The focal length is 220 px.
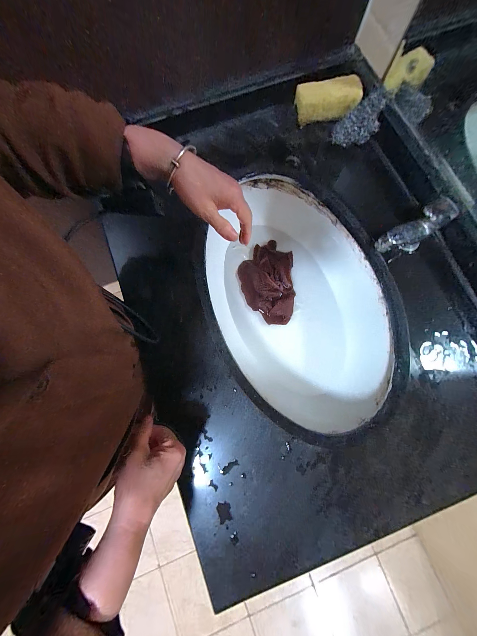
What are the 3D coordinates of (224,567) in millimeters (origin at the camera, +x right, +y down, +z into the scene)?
(-18, 344, 313)

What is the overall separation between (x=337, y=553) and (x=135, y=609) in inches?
38.57

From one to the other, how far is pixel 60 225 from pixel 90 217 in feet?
0.125

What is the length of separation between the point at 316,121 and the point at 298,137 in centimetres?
4.9

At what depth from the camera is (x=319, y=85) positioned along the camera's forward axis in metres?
0.421

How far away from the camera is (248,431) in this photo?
0.347 m

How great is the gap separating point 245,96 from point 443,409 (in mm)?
681

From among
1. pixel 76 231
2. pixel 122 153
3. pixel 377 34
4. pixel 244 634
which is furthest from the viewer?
pixel 244 634

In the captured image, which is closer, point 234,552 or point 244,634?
point 234,552

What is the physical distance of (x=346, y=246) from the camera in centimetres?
45.0

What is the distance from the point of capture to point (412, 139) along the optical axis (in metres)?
0.378

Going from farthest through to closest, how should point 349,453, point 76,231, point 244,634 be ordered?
point 244,634
point 349,453
point 76,231

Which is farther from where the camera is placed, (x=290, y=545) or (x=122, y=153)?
(x=290, y=545)

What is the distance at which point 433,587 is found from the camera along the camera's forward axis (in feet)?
2.649

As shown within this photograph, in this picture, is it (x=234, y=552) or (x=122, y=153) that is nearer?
(x=122, y=153)

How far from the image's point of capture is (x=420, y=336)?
1.221ft

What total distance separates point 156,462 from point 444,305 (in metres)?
0.502

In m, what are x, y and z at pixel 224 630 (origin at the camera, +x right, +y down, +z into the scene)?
(-0.046, 1.074, 0.782)

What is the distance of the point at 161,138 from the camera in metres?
0.240

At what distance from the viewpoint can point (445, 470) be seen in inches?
12.79

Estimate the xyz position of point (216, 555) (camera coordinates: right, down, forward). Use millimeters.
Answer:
(-29, 332, 316)

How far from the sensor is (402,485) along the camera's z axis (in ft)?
1.048

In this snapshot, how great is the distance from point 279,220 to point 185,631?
4.496 ft
